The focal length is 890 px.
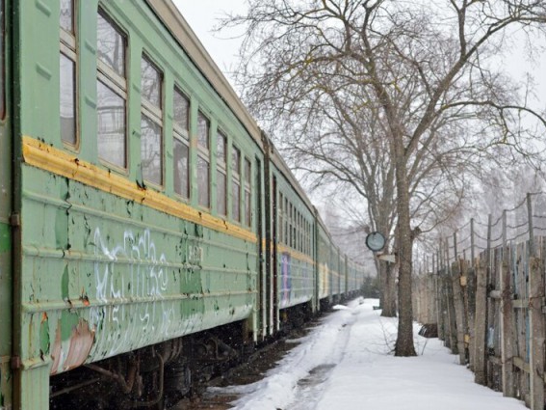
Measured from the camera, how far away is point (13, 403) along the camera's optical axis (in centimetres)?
328

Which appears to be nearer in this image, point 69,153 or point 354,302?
point 69,153

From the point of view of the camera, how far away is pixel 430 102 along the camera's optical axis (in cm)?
1371

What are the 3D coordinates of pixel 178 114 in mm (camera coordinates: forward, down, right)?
(6337, -644, -671)

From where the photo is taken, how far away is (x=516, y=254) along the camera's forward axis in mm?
8484

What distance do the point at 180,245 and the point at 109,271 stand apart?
1693mm

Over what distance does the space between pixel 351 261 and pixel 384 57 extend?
37269mm

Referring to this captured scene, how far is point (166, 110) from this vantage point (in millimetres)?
5884

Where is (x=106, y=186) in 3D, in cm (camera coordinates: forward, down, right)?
(446, -9, -83)

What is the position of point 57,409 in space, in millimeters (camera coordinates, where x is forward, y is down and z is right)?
(5897, 1349, -1426)

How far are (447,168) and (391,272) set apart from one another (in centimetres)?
1391

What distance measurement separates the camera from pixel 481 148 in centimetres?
1579

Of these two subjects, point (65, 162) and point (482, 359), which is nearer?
point (65, 162)

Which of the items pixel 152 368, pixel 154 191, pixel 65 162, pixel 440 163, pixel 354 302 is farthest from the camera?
pixel 354 302

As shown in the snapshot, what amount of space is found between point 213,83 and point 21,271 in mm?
4604

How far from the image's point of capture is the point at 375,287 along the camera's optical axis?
63.4 metres

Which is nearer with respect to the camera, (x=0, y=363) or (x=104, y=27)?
(x=0, y=363)

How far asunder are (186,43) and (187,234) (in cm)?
139

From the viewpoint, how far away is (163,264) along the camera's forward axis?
5587 millimetres

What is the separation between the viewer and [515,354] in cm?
859

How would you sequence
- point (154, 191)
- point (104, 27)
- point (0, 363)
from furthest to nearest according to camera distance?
point (154, 191), point (104, 27), point (0, 363)

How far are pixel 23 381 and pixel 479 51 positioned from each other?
1198cm

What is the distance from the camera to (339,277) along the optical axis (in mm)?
34889
